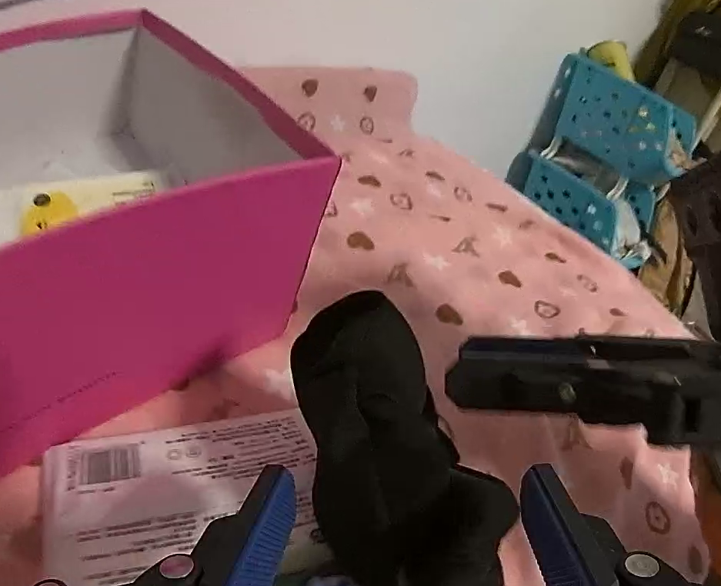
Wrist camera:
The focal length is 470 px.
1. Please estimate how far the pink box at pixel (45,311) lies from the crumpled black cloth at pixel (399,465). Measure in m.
0.116 metres
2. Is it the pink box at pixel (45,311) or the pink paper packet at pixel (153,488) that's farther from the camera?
The pink paper packet
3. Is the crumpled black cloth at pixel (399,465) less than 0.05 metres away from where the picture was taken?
No
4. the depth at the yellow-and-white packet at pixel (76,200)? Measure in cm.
23.6 centimetres
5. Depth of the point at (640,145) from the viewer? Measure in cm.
69.0 centimetres
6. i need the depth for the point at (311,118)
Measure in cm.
44.7 centimetres
